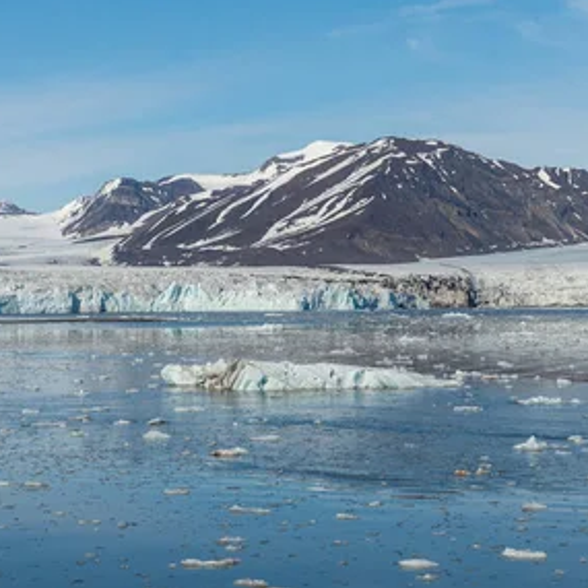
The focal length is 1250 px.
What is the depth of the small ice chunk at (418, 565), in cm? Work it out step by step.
Endpoints: (397, 564), (438, 564)
Physical size: about 36.1 cm
Apparent size = 438 - 397 = 41 px
Depth = focal length * physical size / apparent size = 1250 * 36.1 / 41 = 1100.6 cm
